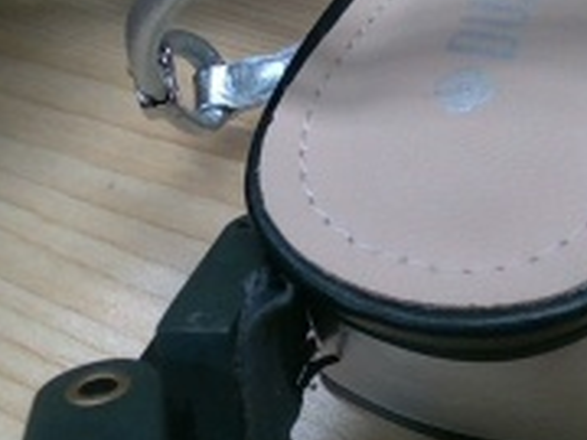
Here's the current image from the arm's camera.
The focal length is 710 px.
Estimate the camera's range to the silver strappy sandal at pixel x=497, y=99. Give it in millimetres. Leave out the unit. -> 72
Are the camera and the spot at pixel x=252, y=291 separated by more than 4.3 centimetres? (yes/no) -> yes
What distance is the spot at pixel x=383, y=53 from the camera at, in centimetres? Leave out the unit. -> 8
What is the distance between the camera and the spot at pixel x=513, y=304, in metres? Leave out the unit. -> 0.06
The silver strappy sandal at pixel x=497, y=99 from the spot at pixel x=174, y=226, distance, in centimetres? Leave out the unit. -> 9
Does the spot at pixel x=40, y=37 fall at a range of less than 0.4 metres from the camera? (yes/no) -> yes
